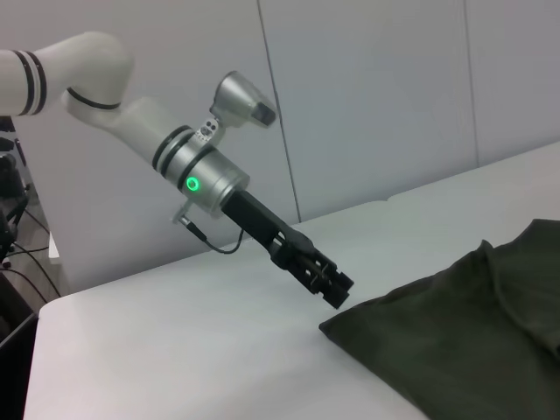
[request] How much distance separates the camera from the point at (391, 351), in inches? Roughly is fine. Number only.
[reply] 20
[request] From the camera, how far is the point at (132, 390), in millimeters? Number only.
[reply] 530
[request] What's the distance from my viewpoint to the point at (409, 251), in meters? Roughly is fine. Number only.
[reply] 0.71
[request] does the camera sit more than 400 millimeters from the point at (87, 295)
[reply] Yep
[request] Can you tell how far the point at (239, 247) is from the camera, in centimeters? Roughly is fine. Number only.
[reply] 86
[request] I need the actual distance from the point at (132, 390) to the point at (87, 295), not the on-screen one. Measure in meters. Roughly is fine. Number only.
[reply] 0.30
